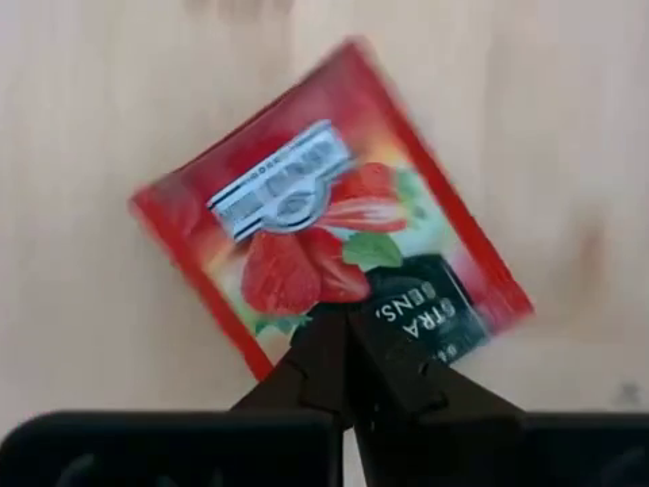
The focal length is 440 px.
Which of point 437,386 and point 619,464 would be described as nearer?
point 619,464

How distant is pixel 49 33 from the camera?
8.6cm

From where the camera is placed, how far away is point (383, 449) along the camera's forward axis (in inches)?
2.96

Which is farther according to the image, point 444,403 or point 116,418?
point 444,403

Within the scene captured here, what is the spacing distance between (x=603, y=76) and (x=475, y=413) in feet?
0.25

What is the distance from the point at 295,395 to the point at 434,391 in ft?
0.07

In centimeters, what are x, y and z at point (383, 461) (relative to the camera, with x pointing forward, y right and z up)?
(7.6, 1.0, -3.7)

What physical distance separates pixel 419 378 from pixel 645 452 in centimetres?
3.4

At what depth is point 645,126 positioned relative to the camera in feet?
0.32

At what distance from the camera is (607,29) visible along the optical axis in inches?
3.70

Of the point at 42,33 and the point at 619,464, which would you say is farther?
the point at 42,33

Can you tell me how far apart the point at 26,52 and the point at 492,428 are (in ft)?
0.34

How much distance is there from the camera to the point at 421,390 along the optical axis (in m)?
0.07

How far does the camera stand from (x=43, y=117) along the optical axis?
0.09m

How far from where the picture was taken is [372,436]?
0.08 metres

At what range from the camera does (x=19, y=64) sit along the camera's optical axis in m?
0.09

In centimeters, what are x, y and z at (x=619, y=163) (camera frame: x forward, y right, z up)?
(9.6, 6.3, 1.7)

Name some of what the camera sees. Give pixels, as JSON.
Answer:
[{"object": "red tea sachet", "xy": [326, 257]}]
